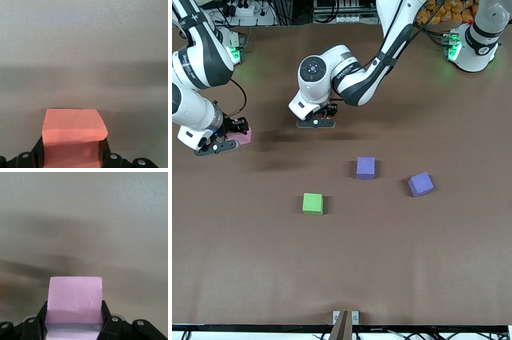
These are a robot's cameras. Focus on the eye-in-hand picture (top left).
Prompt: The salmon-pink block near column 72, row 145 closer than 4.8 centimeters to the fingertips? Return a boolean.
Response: true

